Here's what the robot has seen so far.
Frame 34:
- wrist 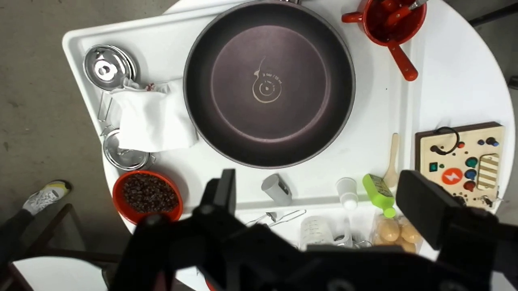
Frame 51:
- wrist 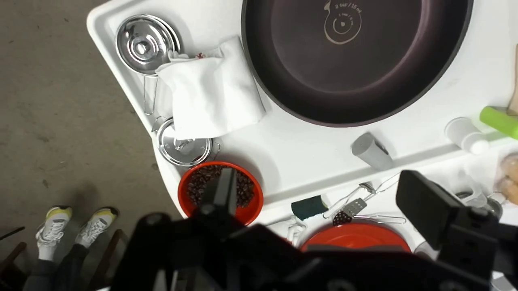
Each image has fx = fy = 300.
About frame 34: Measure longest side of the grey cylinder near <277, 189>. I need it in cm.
Around 7.9 centimeters
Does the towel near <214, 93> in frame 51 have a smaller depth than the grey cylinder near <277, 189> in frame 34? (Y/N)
Y
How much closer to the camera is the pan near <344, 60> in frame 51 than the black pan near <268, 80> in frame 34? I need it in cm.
9.6 centimeters
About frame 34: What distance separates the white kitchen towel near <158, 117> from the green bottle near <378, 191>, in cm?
Around 45.8 centimeters
